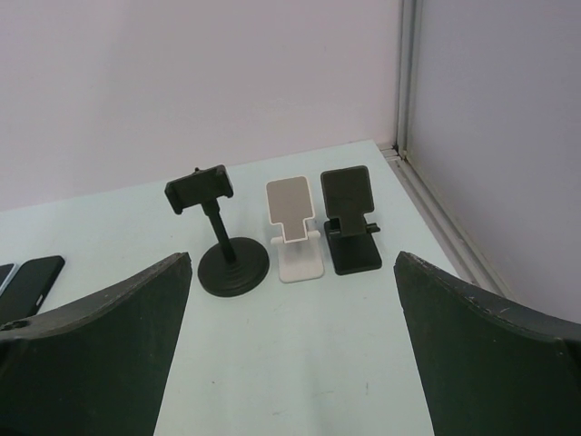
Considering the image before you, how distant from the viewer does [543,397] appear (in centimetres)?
6.2

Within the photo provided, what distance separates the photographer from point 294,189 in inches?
20.06

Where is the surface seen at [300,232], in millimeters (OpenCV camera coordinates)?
(9, 18, 493)

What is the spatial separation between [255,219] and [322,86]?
11.88 inches

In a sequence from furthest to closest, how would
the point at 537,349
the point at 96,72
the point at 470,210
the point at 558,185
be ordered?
the point at 96,72 → the point at 470,210 → the point at 558,185 → the point at 537,349

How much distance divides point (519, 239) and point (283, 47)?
19.82 inches

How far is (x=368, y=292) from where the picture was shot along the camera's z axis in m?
0.488

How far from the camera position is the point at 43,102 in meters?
0.650

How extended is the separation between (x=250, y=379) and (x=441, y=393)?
0.356 metres

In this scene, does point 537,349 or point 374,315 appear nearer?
point 537,349

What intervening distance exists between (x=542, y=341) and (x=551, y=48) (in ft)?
1.387

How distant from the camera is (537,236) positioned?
0.428m

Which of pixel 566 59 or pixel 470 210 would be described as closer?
pixel 566 59

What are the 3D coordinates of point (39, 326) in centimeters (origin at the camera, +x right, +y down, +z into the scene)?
(-5.4, 2.3, 7.5)

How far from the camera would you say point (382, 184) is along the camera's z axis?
66.4 cm

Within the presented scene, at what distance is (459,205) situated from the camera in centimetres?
60.3

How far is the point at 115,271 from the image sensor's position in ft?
1.919
